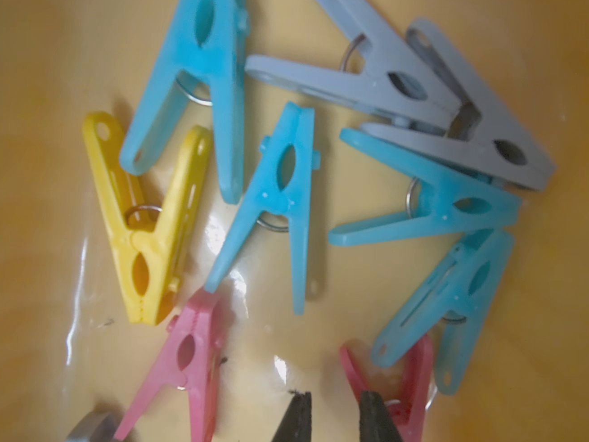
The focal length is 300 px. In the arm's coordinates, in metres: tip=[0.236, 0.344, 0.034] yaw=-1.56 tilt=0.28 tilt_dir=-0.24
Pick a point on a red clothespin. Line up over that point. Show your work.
Red clothespin: at (419, 377)
Spot straight below the gripper: (334, 376)
Gap right in the picture ≈ 0.029 m
Gap up in the picture ≈ 0.002 m
Picture right, in the arm's axes = (cos(yaw), sin(yaw)) = (cos(-1.56), sin(-1.56)) = (0.011, -1.000)
Picture up, in the arm's axes = (-sin(yaw), cos(yaw)) = (1.000, 0.011)
Move = gap right × picture right + gap up × picture up = 0.029 × (0.011, -1.000) + 0.002 × (1.000, 0.011) = (0.002, -0.029) m
Target = tip + move = (0.236, 0.344) + (0.002, -0.029) = (0.238, 0.315) m
Length of the move = √(0.002² + (-0.029)²) = 0.029 m
Already lined up (within 0.02 m)? 0.029 ≥ 0.02, so no
